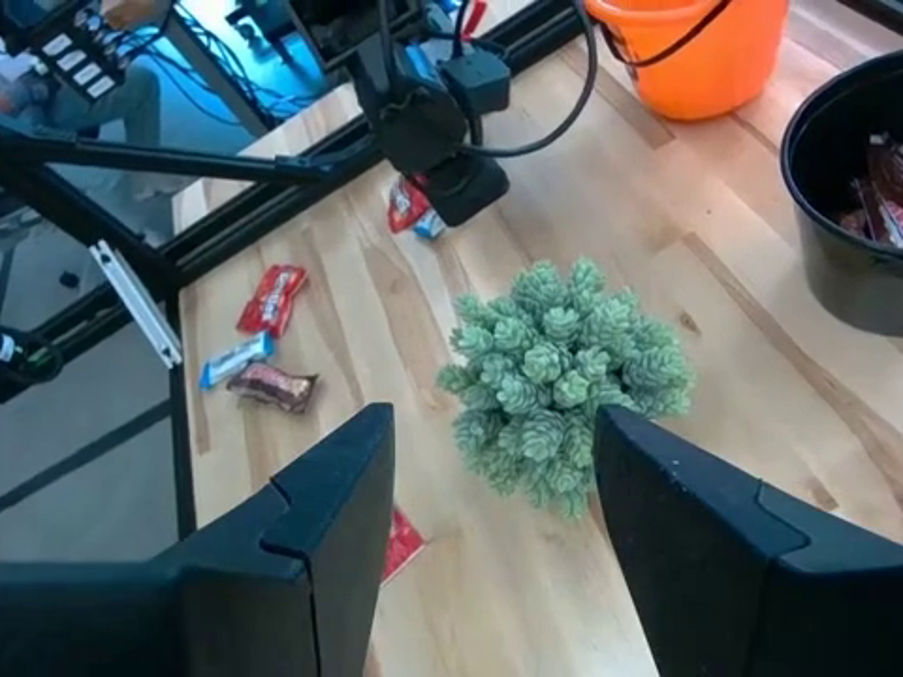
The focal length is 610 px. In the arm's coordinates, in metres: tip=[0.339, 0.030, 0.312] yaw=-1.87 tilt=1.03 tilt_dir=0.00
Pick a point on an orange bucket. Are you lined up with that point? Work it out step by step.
Orange bucket: at (695, 46)
Going straight down, the gripper lands at: (718, 650)
Gap right in the picture ≈ 0.084 m, after correcting for the viewing angle (in raw pixels, the point is left of the landing spot)
Gap up in the picture ≈ 0.376 m
Picture right, in the arm's axes = (cos(yaw), sin(yaw)) = (cos(-1.87), sin(-1.87)) = (-0.295, -0.956)
Picture up, in the arm's axes = (-sin(yaw), cos(yaw)) = (0.956, -0.295)
Move = gap right × picture right + gap up × picture up = 0.084 × (-0.295, -0.956) + 0.376 × (0.956, -0.295) = (0.335, -0.191) m
Target = tip + move = (0.339, 0.030) + (0.335, -0.191) = (0.674, -0.161) m
Length of the move = √(0.335² + (-0.191)²) = 0.386 m
Lined up (within 0.02 m)? 0.386 ≥ 0.02, so no
